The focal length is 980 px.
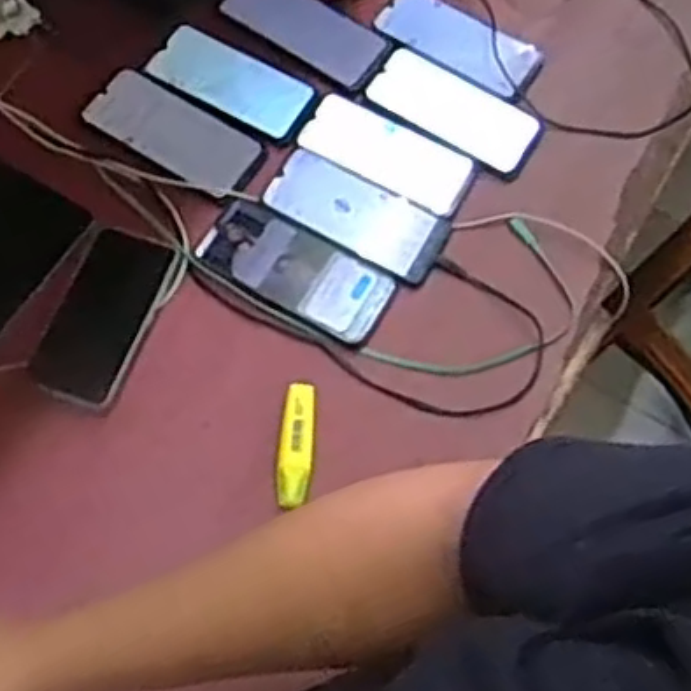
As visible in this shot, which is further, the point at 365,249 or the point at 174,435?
the point at 365,249

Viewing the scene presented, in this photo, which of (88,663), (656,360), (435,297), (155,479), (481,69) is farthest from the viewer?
(656,360)

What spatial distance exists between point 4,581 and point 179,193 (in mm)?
374

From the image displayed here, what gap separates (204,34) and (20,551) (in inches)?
20.69

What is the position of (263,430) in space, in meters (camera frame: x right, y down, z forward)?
(-0.067, 0.070, 0.799)

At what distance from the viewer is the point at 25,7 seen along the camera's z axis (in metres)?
0.932

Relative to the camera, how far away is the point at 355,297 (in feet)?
2.816

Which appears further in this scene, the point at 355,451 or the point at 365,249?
the point at 365,249

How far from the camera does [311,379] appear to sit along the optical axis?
82.6 cm

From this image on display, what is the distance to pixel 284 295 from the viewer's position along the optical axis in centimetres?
85.0

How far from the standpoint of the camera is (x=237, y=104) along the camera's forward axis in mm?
943

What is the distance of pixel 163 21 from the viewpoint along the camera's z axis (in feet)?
3.170

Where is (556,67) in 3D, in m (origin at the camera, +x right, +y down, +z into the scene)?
(0.211, -0.279, 0.999)

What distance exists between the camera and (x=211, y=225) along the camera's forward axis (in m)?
0.875

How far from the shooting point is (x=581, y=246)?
91.0 cm

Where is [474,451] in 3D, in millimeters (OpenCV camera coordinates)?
(105, 87, 802)

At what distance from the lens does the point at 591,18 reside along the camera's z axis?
3.443ft

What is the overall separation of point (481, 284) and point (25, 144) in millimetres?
430

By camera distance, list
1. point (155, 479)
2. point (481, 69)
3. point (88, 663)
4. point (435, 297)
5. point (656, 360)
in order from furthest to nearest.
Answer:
point (656, 360), point (481, 69), point (435, 297), point (155, 479), point (88, 663)

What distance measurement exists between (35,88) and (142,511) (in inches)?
16.81

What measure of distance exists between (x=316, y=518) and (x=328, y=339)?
363 millimetres

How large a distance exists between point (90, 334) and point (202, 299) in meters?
0.100

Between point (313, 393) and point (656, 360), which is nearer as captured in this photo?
point (313, 393)
